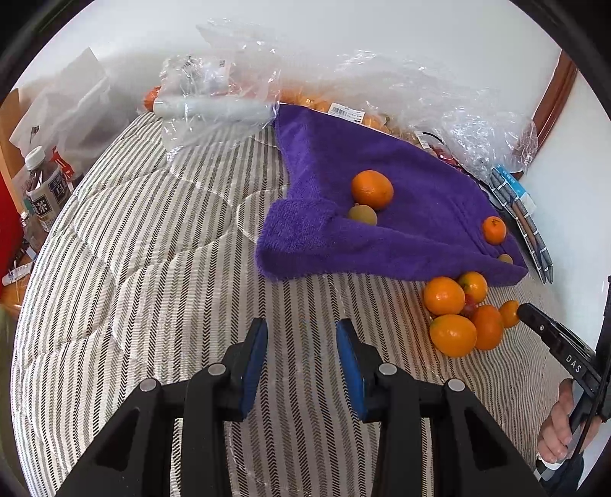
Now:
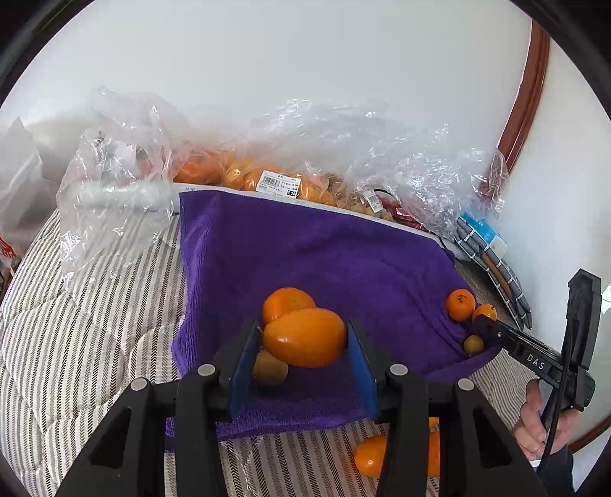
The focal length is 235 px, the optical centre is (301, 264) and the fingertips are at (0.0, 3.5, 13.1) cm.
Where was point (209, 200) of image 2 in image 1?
[300, 113]
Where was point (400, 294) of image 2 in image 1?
[446, 208]
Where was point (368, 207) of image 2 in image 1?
[418, 144]
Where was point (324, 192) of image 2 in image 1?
[383, 125]
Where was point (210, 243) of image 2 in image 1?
[311, 135]
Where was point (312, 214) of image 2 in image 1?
[378, 136]
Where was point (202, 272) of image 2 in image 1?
[308, 149]
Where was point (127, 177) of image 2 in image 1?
[226, 88]
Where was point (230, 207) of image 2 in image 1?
[317, 119]
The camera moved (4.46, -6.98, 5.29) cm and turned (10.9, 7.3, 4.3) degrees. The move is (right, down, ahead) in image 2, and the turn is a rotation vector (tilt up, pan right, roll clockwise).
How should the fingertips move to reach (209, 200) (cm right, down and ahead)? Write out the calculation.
In image 1: (300, 113)
Lens distortion: too large to triangulate
Depth ≈ 21.3 cm
Right of the camera ≈ -9.1 cm
Down from the camera ≈ -6.3 cm
From the fingertips = (right, down, depth) - fingertips = (-9.1, -6.3, 21.3) - (0.0, 3.5, 13.1) = (-9.1, -9.8, 8.2) cm
Would the fingertips close on that exact spot? no
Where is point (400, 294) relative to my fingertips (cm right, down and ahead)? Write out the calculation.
In image 1: (446, 208)
Lens distortion: too large to triangulate
Depth ≈ 25.3 cm
Right of the camera ≈ 11.3 cm
Down from the camera ≈ 3.4 cm
From the fingertips = (right, down, depth) - fingertips = (11.3, 3.4, 25.3) - (0.0, 3.5, 13.1) = (11.3, -0.1, 12.2) cm
Would the fingertips close on that exact spot? no
